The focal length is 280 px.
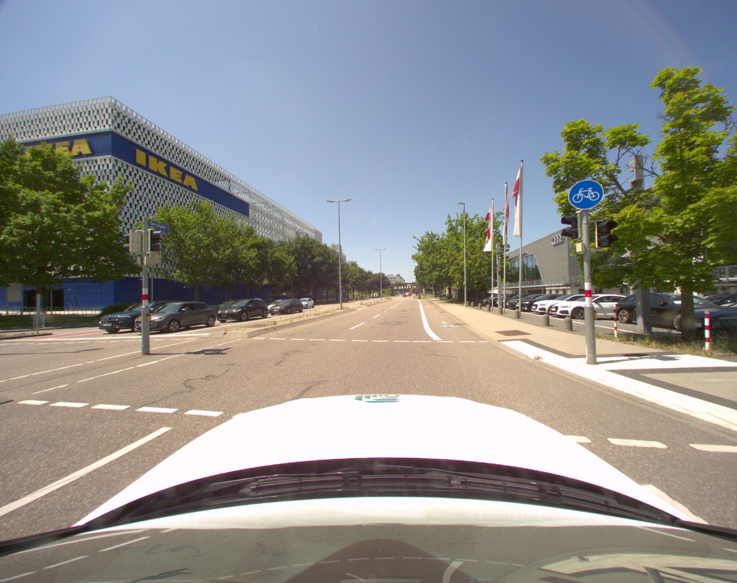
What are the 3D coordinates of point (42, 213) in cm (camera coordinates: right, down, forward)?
(-2615, -596, 2178)

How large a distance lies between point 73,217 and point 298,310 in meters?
19.3

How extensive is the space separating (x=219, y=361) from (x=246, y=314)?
1381 cm

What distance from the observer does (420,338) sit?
9456 mm

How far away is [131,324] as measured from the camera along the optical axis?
47.4 ft

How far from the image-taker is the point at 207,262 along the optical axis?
99.0 feet

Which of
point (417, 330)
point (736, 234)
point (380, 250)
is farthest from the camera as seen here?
point (380, 250)

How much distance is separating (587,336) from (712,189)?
14.3ft

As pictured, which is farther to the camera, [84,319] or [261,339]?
[84,319]

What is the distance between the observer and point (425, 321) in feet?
50.5

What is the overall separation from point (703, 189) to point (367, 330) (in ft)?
33.7

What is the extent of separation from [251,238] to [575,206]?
4244 centimetres

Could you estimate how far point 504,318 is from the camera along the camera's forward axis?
14.8 meters

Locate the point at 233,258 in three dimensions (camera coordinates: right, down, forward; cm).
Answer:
(-1773, -390, 3489)

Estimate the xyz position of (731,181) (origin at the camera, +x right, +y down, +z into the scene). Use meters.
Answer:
(7.45, -2.22, 5.74)

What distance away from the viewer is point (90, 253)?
25263 mm

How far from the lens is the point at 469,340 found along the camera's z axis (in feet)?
29.3

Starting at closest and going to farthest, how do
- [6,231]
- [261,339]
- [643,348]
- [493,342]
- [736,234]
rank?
[736,234] → [643,348] → [493,342] → [261,339] → [6,231]

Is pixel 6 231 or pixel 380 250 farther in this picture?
pixel 380 250

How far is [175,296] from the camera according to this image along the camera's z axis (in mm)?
47077

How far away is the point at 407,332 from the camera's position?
1096 cm

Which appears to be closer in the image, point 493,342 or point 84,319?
point 493,342

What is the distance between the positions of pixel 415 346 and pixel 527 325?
643cm
